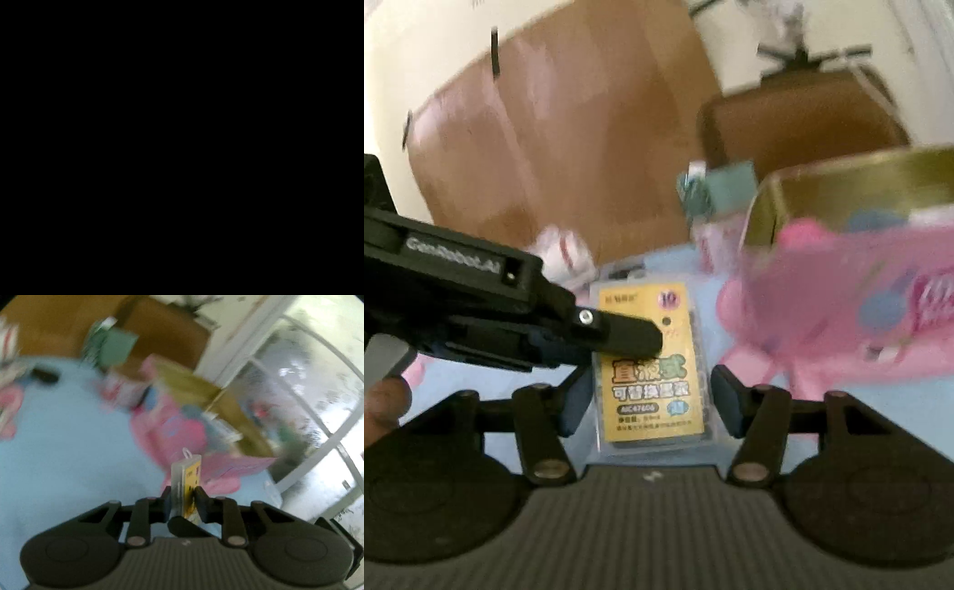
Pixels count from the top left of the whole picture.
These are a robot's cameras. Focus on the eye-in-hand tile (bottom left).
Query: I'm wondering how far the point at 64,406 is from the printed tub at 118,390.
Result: 9.8 cm.
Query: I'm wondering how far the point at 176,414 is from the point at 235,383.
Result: 56.9 cm.
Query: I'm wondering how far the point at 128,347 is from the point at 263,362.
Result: 53.4 cm.
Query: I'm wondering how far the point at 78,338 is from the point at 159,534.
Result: 49.6 cm.
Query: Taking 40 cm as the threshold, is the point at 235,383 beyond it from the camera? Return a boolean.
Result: True
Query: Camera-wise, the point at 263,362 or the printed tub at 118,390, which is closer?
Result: The printed tub at 118,390.
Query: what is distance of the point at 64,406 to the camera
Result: 20.9 cm.
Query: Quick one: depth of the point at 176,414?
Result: 23.9 cm.
